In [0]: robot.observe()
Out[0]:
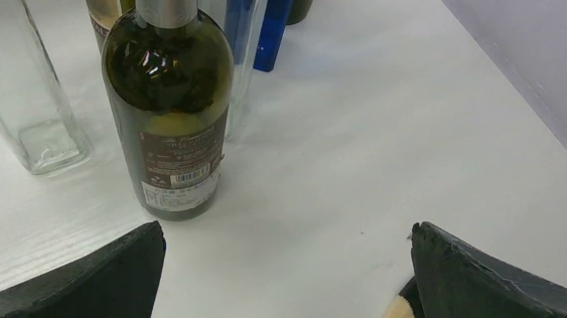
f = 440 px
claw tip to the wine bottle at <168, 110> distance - 0.121 m
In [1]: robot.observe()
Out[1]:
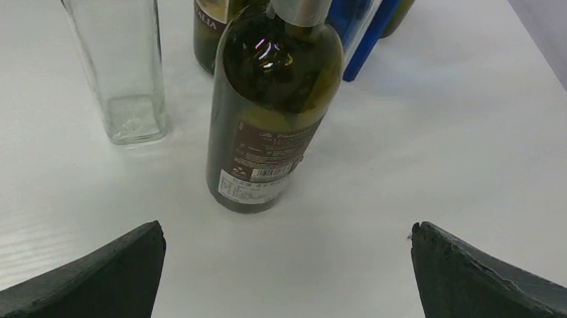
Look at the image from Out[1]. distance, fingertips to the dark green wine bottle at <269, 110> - 0.108 m
